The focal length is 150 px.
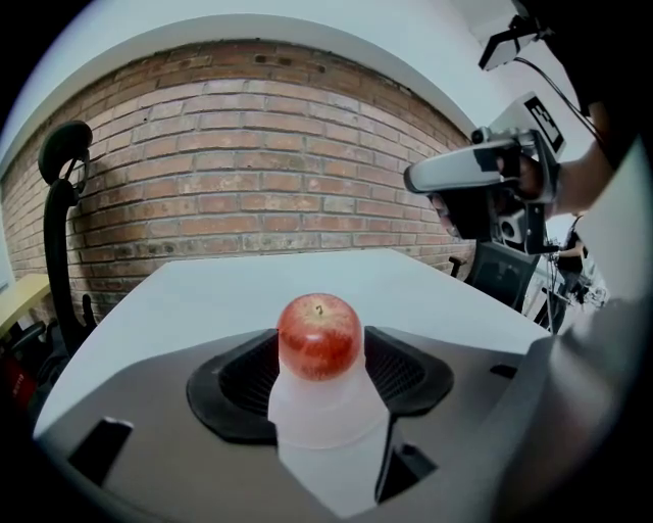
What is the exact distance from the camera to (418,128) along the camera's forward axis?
47.0cm

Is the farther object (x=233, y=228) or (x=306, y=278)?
(x=233, y=228)

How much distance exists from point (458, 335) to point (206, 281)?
47.2 centimetres

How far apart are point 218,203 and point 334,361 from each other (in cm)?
43.7

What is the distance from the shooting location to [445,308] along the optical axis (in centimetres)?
24.2

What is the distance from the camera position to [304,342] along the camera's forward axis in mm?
99

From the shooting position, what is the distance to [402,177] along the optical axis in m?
0.52

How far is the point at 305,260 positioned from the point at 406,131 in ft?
2.06

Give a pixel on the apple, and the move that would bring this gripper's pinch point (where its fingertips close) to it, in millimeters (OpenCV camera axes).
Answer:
(319, 334), offset (-12, -1, -10)

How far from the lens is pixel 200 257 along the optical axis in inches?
14.39

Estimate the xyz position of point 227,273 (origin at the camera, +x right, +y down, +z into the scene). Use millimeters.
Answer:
(-229, 32, 319)

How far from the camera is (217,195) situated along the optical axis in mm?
337

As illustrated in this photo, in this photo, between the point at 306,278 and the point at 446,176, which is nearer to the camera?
the point at 446,176

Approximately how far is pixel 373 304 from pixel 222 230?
0.41m

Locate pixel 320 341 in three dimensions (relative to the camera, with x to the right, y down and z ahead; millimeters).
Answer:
(-4, 56, 98)

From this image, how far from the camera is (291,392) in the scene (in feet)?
0.39

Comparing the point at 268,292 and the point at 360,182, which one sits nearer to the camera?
the point at 268,292

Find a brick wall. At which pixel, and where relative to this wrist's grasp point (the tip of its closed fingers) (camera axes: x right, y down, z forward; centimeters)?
[255,153], offset (-19.3, -33.0, 22.8)

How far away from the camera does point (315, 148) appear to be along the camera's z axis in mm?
386
